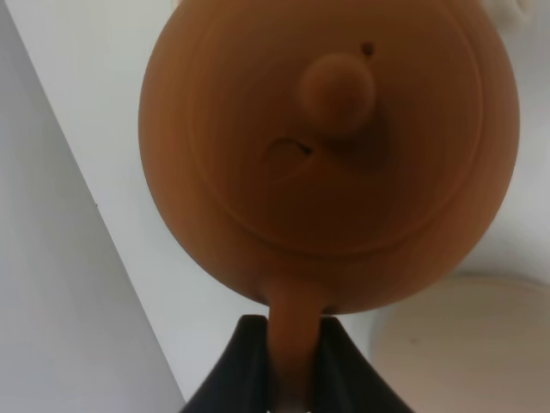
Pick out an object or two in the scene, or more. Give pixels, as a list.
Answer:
- teapot (327,154)

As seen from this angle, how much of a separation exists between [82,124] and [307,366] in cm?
28.2

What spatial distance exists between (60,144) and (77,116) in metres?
0.04

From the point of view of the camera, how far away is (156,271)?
0.34 m

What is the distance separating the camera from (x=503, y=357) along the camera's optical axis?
0.669 ft

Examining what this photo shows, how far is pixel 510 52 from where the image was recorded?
174 mm

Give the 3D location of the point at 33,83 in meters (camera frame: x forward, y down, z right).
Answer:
(0.349, -0.080, -0.158)

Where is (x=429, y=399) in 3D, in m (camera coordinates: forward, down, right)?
(0.225, 0.084, 0.067)

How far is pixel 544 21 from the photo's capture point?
0.537 feet

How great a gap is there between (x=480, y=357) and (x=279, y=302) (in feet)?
0.47

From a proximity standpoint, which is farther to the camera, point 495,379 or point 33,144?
point 33,144

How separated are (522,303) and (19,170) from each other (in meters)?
0.30

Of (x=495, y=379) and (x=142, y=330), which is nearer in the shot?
(x=495, y=379)

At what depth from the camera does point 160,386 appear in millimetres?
396

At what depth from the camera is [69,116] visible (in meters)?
0.34

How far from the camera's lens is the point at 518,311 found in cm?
19.8

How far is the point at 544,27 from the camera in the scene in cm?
16.4

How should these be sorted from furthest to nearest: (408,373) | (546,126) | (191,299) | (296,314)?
(191,299), (408,373), (546,126), (296,314)
